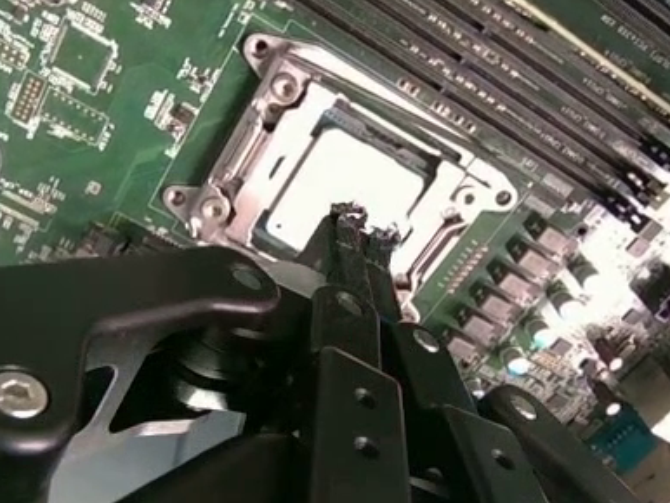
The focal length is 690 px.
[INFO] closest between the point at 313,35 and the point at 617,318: The point at 313,35.
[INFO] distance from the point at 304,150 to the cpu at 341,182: 16 millimeters.
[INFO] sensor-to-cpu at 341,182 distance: 223 millimeters.
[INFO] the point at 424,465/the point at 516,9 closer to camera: The point at 424,465.
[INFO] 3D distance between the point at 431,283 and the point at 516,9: 94 millimeters.
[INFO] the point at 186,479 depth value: 77 millimeters.
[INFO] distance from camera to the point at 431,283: 251 millimeters.
